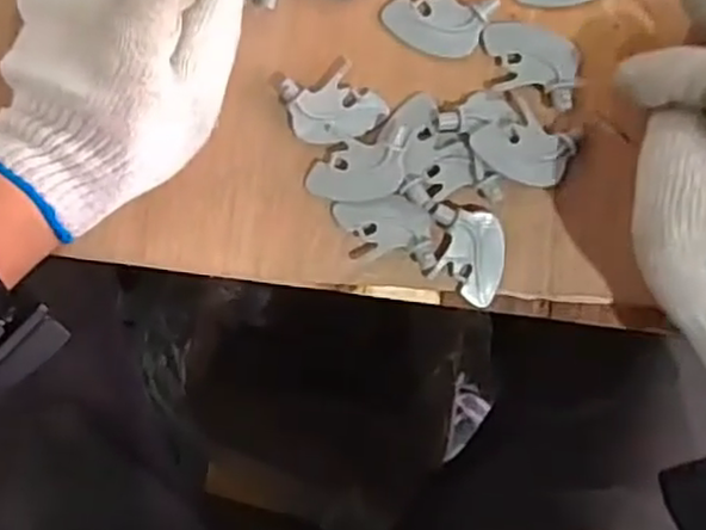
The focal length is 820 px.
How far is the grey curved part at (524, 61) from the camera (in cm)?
36.4
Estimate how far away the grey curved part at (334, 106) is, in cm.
37.1
